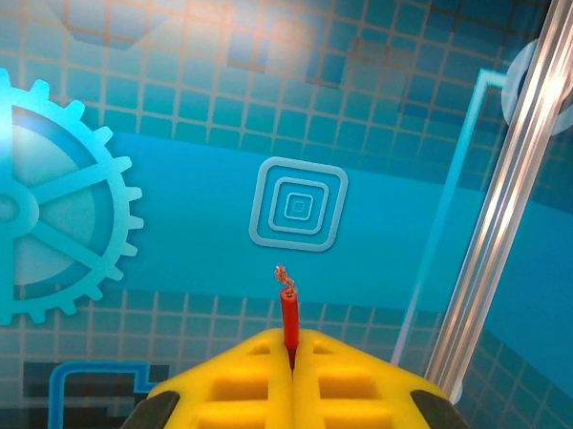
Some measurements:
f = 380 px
Q: Does the surface at x=244, y=197 fall at a range of less than 20 cm from the camera?
A) No
B) Yes
A: A)
Q: Relative to the camera, is the surface at x=225, y=384 nearer than the surface at x=512, y=346?
A) No
B) Yes
A: B)
Q: How far off is the surface at x=48, y=368 from whoever took this picture?
A) 88.2 cm
B) 13.2 cm
C) 24.9 cm
D) 46.8 cm
A: D)
Q: between the surface at x=293, y=336 and the surface at x=150, y=191 which is further from camera
A) the surface at x=293, y=336
B) the surface at x=150, y=191
A: B)
